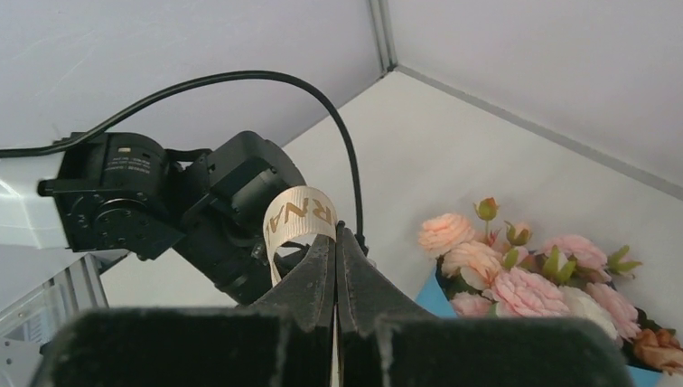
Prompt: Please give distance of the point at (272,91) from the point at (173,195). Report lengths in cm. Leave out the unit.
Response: 51.4

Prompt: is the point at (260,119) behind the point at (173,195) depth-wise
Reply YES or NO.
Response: YES.

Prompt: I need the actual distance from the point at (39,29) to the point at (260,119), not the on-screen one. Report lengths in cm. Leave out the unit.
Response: 36.9

